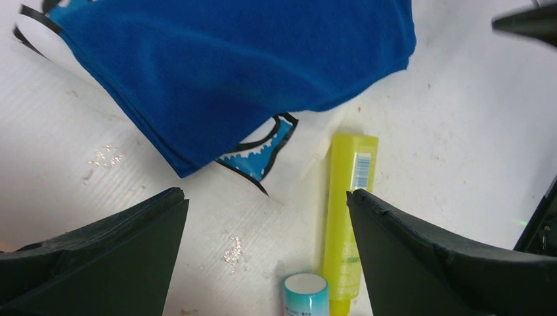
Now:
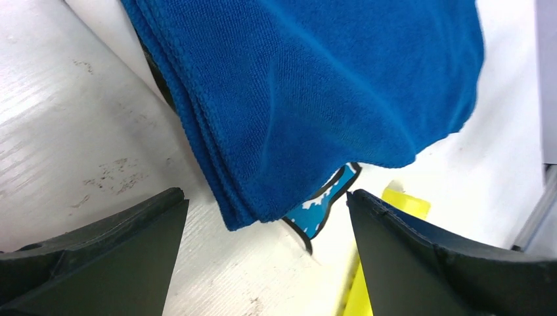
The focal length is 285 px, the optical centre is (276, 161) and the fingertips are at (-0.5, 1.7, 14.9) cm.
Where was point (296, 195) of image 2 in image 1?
[219, 143]
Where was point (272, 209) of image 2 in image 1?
[199, 154]
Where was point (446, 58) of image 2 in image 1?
[351, 10]
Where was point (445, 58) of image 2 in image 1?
[349, 10]
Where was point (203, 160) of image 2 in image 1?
[142, 130]
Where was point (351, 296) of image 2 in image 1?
[328, 222]
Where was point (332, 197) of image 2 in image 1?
[275, 148]
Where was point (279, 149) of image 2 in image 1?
[193, 112]
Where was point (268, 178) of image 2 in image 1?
[189, 134]
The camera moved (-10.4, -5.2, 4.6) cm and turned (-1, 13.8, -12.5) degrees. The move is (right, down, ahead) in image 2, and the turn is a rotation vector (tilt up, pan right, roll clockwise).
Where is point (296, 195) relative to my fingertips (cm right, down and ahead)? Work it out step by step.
Same point in image 1: (219, 143)
Lens distortion: small
Without the rotation = (219, 143) rotated by (1, -13.8, 12.5) degrees = (149, 116)
Parallax in x = 149 - 296 = -147 px
Pixels from centre = 149 - 276 = -127 px
Depth = (focal length * move right - pixels from centre * move ahead) / parallax = (285 * (-10.4) - (-127) * 4.6) / (-147) = (-2964 - (-584.2)) / (-147) = -2379.8 / (-147) = 16.2 cm
Right of the camera = (x - centre x) * depth / focal length = (296 - 276) * 16.2 / 285 = 1.1 cm
Down from the camera = (y - centre y) * depth / focal length = (195 - 161) * 16.2 / 285 = 1.9 cm
Offset = (right, down, depth) - fingertips = (1.1, 1.9, 16.2) - (-0.5, 1.7, 14.9) = (1.6, 0.2, 1.3) cm
Is that point where the fingertips would close? maybe
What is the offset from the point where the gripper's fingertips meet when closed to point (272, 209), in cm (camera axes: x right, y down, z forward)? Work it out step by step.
Same point in image 1: (199, 154)
Lens distortion: small
Without the rotation = (199, 154) rotated by (1, -13.8, 12.5) degrees = (123, 122)
Parallax in x = 123 - 272 = -149 px
Pixels from centre = 123 - 276 = -153 px
Depth = (focal length * move right - pixels from centre * move ahead) / parallax = (285 * (-10.4) - (-153) * 4.6) / (-149) = (-2964 - (-703.8)) / (-149) = -2260.2 / (-149) = 15.2 cm
Right of the camera = (x - centre x) * depth / focal length = (272 - 276) * 15.2 / 285 = -0.2 cm
Down from the camera = (y - centre y) * depth / focal length = (209 - 161) * 15.2 / 285 = 2.6 cm
Offset = (right, down, depth) - fingertips = (-0.2, 2.6, 15.2) - (-0.5, 1.7, 14.9) = (0.3, 0.9, 0.3) cm
Is that point where the fingertips would close? yes
